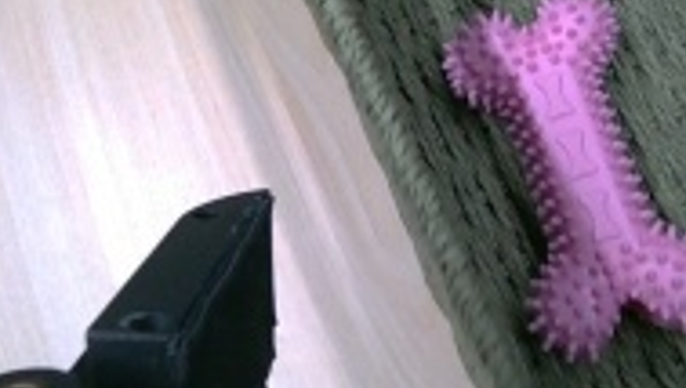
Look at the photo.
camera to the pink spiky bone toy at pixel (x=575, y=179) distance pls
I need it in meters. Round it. About 0.24m from the camera.
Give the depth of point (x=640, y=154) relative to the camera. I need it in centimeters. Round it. Depth: 26cm.
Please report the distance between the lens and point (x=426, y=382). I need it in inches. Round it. I'd say 10in.
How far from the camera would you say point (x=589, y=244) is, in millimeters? The depth is 231mm.
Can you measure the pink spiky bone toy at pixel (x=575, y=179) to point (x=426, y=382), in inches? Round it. Approximately 3in.
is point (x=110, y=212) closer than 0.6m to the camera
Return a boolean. true
